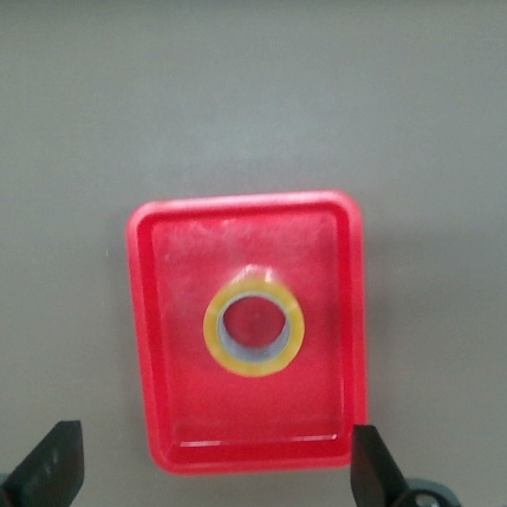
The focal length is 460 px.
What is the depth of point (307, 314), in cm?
55.7
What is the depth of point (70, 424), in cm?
14.6
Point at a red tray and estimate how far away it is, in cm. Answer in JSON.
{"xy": [273, 403], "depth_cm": 57.6}
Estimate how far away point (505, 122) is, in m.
0.517
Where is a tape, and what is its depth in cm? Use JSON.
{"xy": [244, 361], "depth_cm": 51.7}
